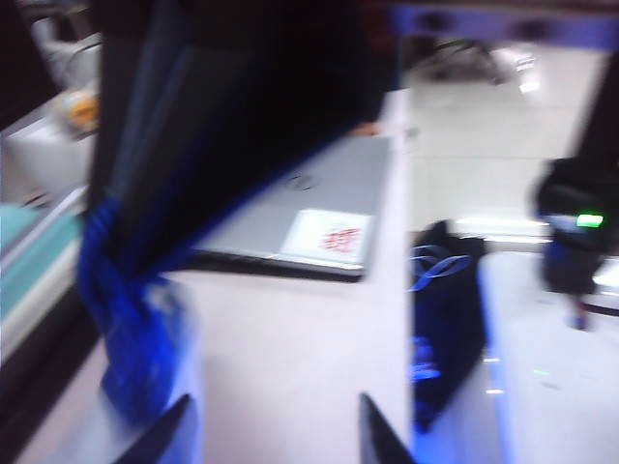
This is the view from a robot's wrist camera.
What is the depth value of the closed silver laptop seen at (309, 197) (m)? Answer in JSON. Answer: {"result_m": 0.600}
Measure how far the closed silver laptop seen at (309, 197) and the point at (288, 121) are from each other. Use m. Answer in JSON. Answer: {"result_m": 0.489}
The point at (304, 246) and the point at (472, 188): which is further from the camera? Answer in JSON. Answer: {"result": "point at (472, 188)"}
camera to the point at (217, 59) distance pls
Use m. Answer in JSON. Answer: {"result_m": 0.086}
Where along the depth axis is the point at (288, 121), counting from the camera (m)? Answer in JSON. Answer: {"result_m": 0.111}
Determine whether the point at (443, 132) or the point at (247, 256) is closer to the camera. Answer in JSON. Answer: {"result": "point at (247, 256)"}
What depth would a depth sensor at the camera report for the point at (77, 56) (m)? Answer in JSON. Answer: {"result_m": 0.687}
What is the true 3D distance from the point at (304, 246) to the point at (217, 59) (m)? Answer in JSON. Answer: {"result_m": 0.440}
